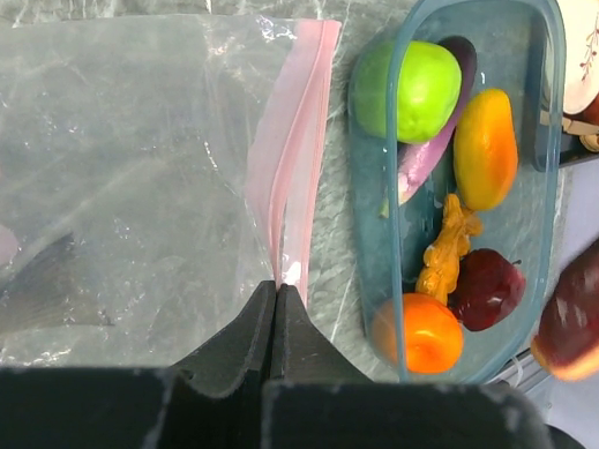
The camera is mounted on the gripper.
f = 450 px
How far off is pixel (388, 244) from whoever took this picture?
0.338 meters.
Judge whether pixel (61, 293) lies more than 0.13 meters away from the camera.
Yes.
Compare the depth of pixel (129, 5) and pixel (217, 107). Which is farther?
Pixel (217, 107).
Relative to the camera, is pixel (525, 92) farther off than pixel (179, 240)?
Yes.
I need the actual distance from pixel (61, 293) to pixel (217, 107), not the on-screen one.
0.151 meters.
